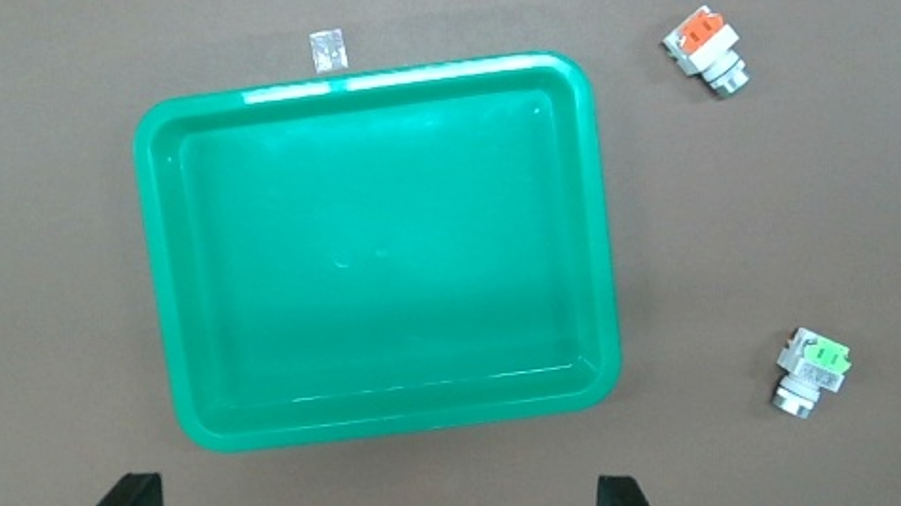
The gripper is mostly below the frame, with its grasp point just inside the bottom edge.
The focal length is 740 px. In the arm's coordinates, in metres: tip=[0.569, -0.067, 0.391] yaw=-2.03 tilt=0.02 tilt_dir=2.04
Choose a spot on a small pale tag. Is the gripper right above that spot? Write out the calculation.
Small pale tag: at (325, 48)
Where the gripper would land: (423, 241)
Error right in the image ≈ -0.070 m
Error up in the image ≈ 0.146 m
Image right, in the arm's axes = (cos(yaw), sin(yaw)) = (cos(-2.03), sin(-2.03)) = (-0.443, -0.896)
Image up, in the arm's axes = (-sin(yaw), cos(yaw)) = (0.896, -0.443)
Move = error right · image right + error up · image up = -0.070 · (-0.443, -0.896) + 0.146 · (0.896, -0.443) = (0.162, -0.002) m
Target = tip + move = (0.569, -0.067) + (0.162, -0.002) = (0.731, -0.069) m
Length of the move = √(0.162² + (-0.002)²) = 0.162 m
Lined up (within 0.02 m)? 0.162 ≥ 0.02, so no
